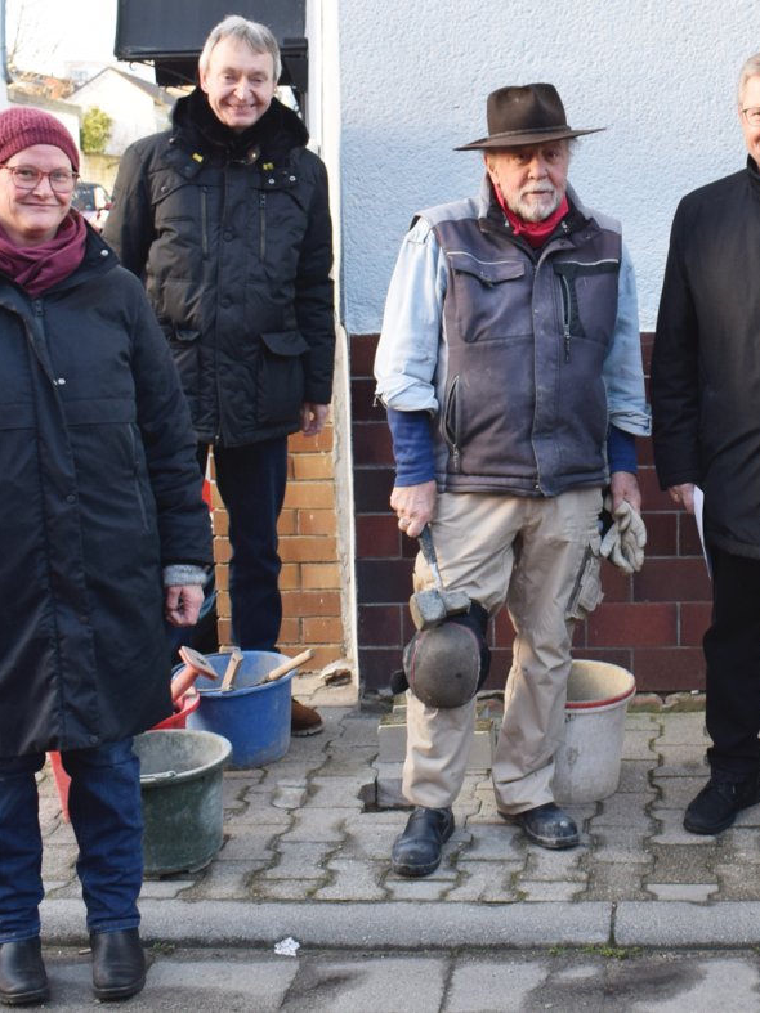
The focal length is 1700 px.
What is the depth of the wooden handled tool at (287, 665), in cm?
523.8
